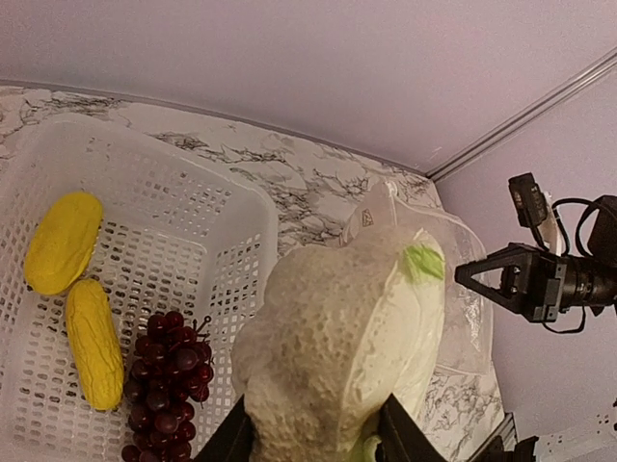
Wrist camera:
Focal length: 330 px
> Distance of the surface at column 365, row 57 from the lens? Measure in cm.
48 cm
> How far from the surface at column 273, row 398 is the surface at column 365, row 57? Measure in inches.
21 in
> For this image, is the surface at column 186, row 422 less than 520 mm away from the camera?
Yes
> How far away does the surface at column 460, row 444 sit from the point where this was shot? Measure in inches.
20 in
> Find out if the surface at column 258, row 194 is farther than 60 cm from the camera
No
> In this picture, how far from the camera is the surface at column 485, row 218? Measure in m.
0.80 m
